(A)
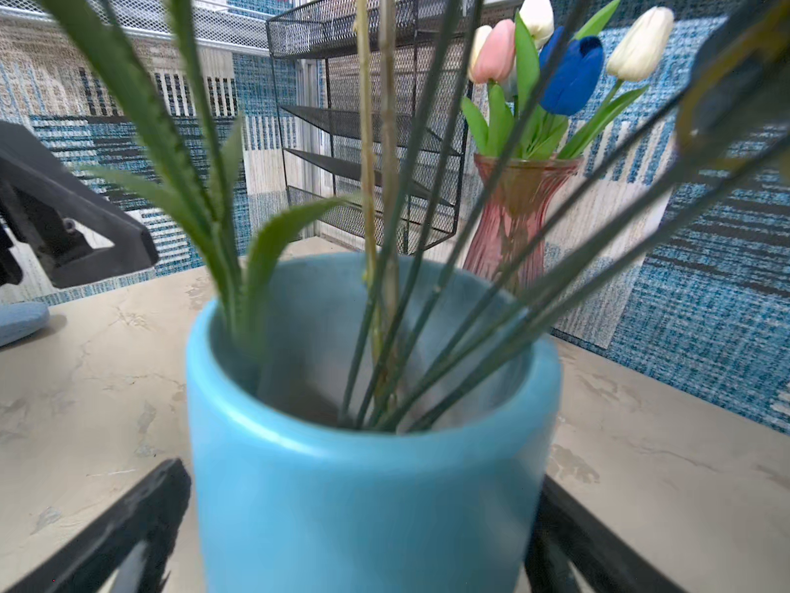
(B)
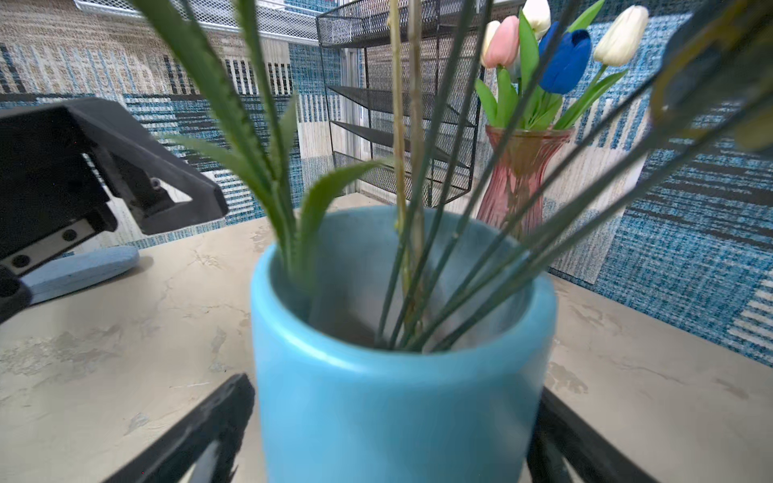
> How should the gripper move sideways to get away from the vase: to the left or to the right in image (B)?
left
